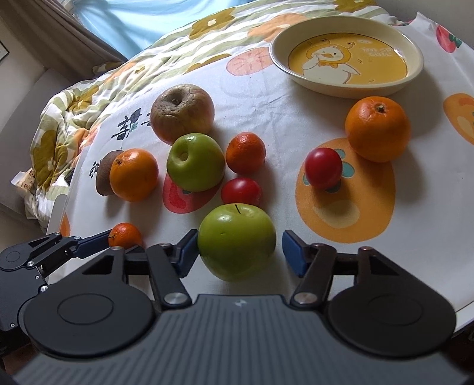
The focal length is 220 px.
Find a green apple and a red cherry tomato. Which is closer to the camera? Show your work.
Green apple: at (237, 235), depth ≈ 11.7 cm
Red cherry tomato: at (323, 163), depth ≈ 15.9 cm
Depths: 11.7 < 15.9
Answer: green apple
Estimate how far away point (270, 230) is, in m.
0.13
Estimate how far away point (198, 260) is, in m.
0.18
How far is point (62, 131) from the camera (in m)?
0.80
